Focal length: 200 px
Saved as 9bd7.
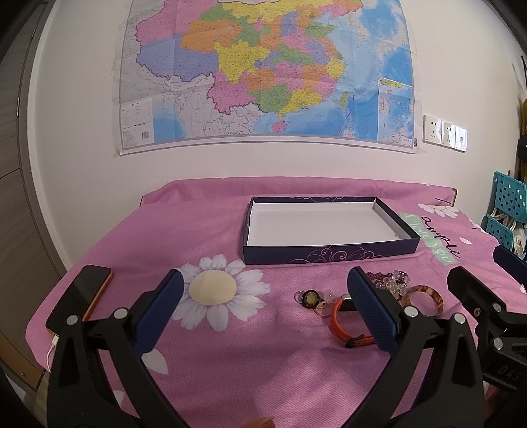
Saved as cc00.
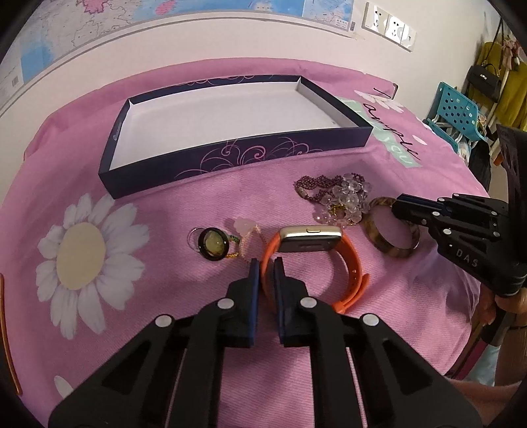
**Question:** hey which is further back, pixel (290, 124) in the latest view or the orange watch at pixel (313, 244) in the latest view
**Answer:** Pixel (290, 124) in the latest view

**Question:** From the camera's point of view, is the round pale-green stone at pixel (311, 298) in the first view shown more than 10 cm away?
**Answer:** Yes

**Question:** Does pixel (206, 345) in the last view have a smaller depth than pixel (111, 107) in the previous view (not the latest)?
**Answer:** Yes

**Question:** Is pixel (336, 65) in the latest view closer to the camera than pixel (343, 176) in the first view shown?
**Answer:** Yes

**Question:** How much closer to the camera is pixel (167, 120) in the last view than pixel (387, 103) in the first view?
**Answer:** 20.5 cm

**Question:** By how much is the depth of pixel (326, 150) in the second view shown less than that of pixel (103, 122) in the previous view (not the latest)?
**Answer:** 25.8 cm

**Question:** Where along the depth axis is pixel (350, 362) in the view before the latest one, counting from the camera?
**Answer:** About 14.0 cm

